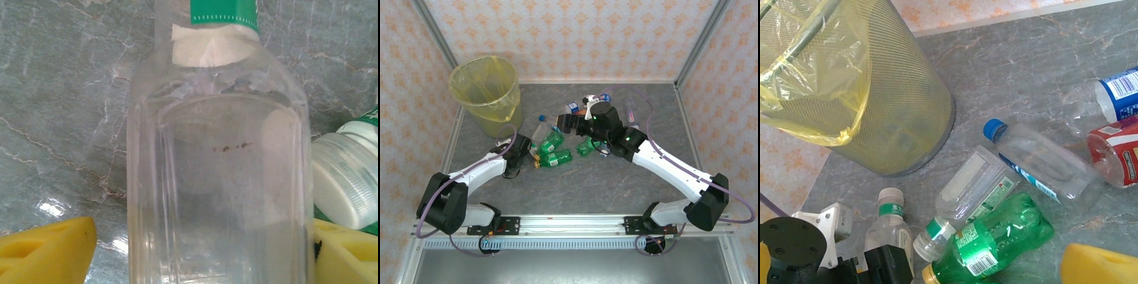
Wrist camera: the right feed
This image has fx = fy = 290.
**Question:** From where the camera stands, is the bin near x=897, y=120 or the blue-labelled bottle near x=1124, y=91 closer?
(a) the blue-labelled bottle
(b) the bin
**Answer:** (a) the blue-labelled bottle

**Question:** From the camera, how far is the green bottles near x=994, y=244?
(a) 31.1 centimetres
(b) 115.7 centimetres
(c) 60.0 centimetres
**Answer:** (a) 31.1 centimetres

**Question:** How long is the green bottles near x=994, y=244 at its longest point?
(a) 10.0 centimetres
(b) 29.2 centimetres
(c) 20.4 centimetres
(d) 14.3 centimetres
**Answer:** (d) 14.3 centimetres

